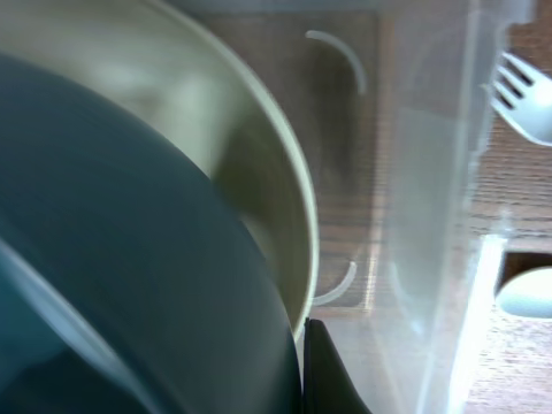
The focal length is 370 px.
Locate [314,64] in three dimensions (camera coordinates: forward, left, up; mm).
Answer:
(178, -19, 68)

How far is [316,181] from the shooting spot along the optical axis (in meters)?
0.20

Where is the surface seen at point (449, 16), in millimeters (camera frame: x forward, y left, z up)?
(166, -78, 86)

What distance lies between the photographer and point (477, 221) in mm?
195

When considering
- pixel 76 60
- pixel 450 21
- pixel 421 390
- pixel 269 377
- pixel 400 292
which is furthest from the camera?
pixel 421 390

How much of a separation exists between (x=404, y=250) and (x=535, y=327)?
0.301 ft

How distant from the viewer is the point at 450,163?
0.612 ft

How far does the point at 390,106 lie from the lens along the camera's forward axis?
0.18 metres

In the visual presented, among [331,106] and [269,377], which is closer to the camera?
[269,377]

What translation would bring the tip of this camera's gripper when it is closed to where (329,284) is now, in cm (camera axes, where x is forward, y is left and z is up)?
(12.1, -3.0, -1.0)

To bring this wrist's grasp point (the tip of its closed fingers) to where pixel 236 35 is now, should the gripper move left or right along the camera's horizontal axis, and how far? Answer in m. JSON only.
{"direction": "left", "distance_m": 0.020}

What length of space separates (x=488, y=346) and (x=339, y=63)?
18.4 cm

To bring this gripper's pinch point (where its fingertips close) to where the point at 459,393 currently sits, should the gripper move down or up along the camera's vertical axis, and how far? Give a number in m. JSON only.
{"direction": "down", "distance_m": 0.084}

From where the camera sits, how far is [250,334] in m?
0.07

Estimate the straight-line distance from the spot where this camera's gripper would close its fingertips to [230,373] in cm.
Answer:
3.6

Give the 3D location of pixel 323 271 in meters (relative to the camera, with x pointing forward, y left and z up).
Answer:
(0.214, -0.027, -0.037)

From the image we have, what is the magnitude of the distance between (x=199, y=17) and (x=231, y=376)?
16.8 centimetres

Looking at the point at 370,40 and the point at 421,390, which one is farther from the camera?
the point at 421,390

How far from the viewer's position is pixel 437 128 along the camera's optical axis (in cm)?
18.2

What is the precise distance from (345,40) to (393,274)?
4.97 inches

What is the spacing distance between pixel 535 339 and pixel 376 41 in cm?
19.2

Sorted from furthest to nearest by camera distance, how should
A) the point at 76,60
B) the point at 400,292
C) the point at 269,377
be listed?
the point at 400,292, the point at 76,60, the point at 269,377

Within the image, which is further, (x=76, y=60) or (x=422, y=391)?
(x=422, y=391)

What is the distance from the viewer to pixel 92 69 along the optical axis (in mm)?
189

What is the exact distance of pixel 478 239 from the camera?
0.650ft

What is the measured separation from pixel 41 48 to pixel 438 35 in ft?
0.63

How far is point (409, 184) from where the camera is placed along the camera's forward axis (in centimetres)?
19.2
